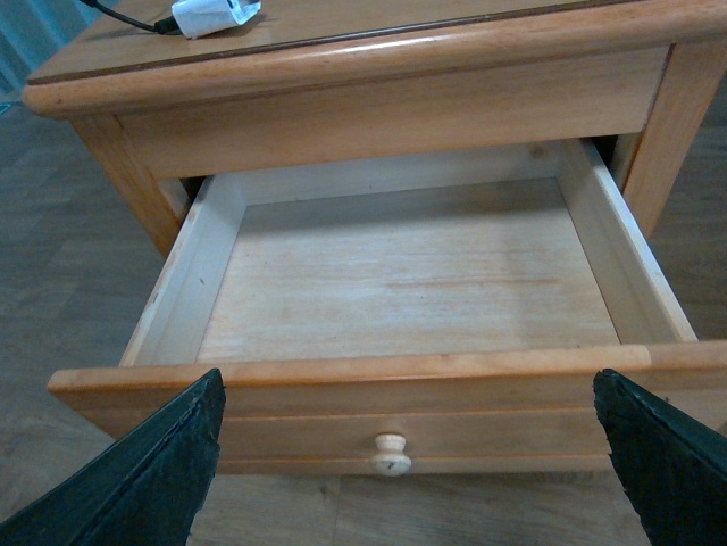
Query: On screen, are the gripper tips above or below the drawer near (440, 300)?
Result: below
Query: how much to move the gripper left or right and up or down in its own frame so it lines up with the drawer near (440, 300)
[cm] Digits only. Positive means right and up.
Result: [5.5, -13.8]
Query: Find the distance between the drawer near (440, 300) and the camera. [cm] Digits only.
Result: 38.3
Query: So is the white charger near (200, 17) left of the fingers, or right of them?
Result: left
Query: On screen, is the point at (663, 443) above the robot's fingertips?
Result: no
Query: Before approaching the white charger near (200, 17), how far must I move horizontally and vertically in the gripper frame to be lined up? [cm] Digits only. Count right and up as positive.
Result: [-11.7, 7.1]
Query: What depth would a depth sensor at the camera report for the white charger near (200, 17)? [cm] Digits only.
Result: 29.5
